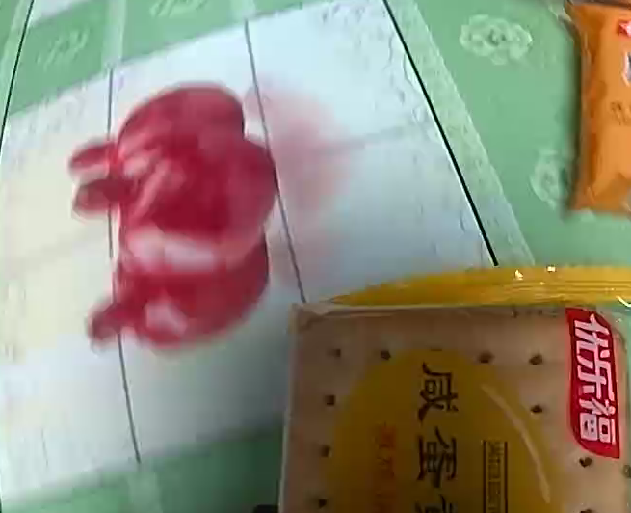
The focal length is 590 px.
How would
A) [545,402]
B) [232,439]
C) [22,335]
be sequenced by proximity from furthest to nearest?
[22,335] > [232,439] > [545,402]

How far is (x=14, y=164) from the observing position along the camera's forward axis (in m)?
0.181

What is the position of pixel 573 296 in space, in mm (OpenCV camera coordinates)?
(51, 7, 110)

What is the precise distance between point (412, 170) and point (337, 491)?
84 millimetres

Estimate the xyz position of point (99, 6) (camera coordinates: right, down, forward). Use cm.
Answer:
(-9.1, -10.2, 21.4)

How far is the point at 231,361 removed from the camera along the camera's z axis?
135mm

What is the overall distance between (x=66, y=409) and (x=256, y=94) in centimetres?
10.1

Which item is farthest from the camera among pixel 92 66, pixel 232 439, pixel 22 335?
pixel 92 66

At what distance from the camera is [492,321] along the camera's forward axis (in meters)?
0.107

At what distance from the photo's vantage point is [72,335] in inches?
5.76

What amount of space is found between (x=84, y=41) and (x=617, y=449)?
217 millimetres

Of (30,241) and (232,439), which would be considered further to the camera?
(30,241)

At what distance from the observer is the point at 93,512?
0.124 metres

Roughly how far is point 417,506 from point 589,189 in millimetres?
82

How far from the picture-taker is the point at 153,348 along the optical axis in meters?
0.140

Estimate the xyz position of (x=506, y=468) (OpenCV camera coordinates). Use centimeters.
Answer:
(3.2, 3.6, 9.4)

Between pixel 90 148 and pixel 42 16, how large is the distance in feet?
0.318

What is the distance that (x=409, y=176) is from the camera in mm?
149

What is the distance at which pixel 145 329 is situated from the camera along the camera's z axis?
0.143 m

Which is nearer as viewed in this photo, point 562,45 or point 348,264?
point 348,264

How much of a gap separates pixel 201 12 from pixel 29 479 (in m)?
0.157

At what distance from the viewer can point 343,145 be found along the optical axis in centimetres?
15.8

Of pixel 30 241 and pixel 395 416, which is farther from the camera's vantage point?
pixel 30 241
